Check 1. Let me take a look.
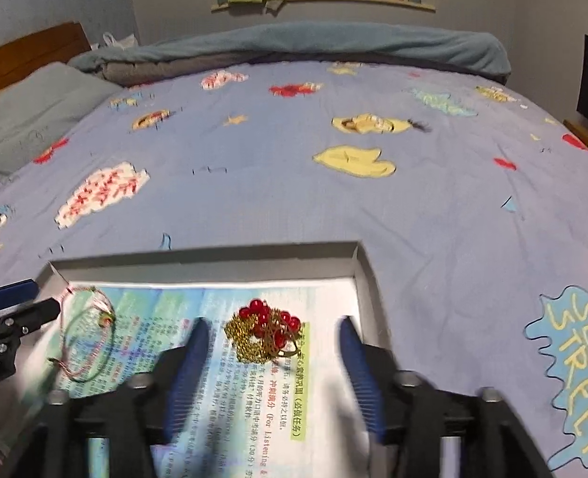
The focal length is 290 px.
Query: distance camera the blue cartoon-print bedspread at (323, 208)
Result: 10.9 inches.
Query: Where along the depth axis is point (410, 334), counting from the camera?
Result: 6.7 inches.
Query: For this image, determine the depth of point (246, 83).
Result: 27.8 inches.
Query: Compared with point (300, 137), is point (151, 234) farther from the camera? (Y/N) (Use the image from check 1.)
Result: N.
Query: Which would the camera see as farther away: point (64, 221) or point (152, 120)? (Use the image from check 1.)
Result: Point (152, 120).
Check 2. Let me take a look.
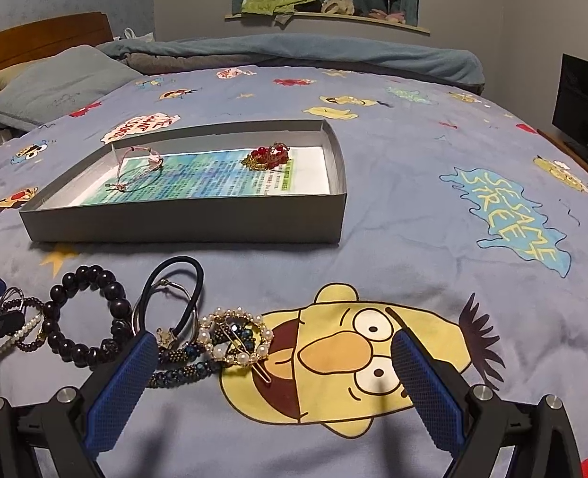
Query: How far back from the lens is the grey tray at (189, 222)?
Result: 7.2 inches.
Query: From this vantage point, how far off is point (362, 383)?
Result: 5.0 inches.
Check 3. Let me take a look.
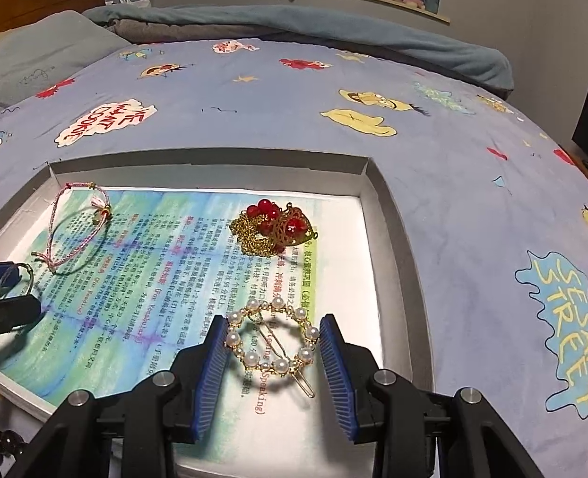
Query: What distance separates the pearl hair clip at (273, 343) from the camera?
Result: 5.1 inches.
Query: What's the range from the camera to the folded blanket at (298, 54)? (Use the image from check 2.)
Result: 41.5 inches.
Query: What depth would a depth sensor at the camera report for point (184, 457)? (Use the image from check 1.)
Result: 4.7 inches.
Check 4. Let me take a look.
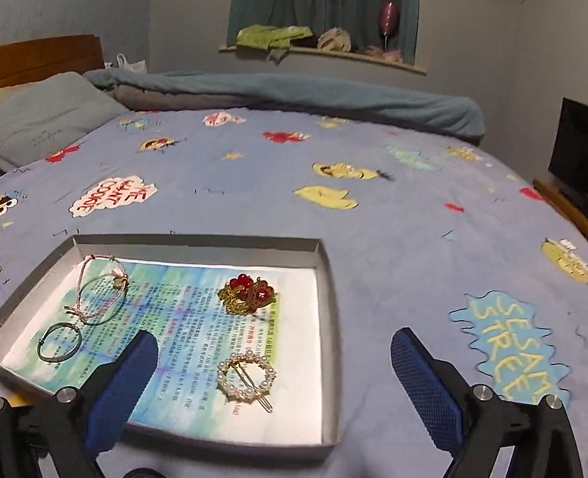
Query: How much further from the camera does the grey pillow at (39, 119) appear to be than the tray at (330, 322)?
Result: 17.5 inches.
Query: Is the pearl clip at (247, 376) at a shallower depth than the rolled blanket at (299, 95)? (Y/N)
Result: Y.
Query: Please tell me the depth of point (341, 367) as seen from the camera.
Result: 6.1 inches.
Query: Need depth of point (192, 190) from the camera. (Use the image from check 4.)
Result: 17.7 inches.
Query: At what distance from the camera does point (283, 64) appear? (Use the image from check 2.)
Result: 42.9 inches.
